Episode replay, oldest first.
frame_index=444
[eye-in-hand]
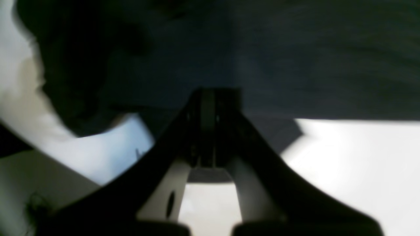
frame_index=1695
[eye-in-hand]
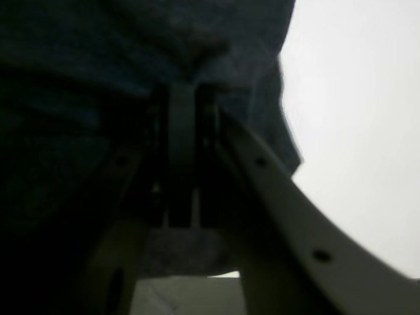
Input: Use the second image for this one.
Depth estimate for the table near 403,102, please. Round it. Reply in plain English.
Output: Depth: 18 centimetres.
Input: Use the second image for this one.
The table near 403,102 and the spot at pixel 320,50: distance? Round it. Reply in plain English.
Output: My estimate is 6 centimetres.
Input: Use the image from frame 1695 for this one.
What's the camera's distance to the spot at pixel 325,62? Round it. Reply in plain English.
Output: It's roughly 16 centimetres from the lens.
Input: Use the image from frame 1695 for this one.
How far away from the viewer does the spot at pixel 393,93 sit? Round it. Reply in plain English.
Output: That's 18 centimetres.
